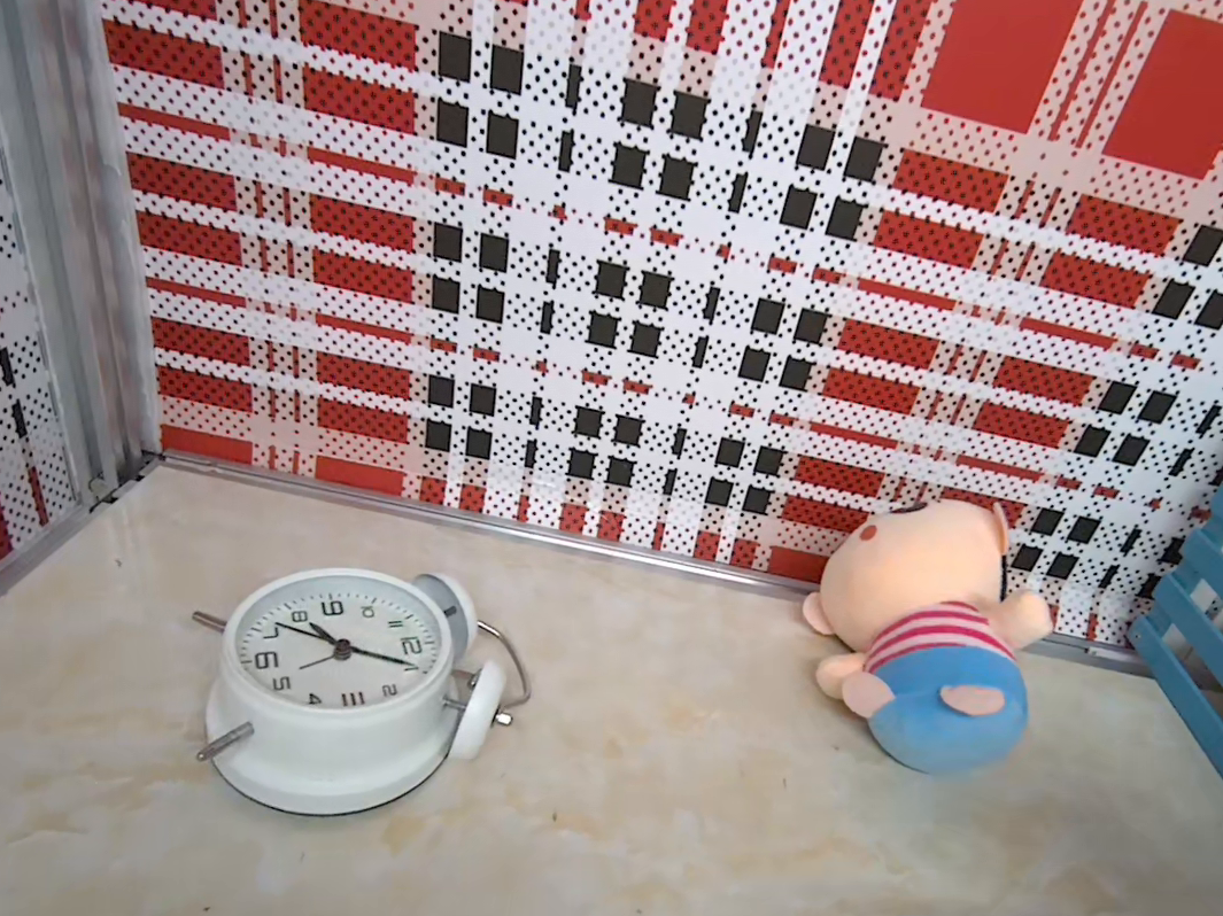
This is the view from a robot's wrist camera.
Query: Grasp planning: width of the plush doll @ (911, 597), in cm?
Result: 12.9cm
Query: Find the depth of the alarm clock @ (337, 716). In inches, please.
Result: 12.9in
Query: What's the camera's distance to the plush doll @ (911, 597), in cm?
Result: 45.6cm
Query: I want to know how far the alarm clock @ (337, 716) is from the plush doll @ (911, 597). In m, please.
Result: 0.316m
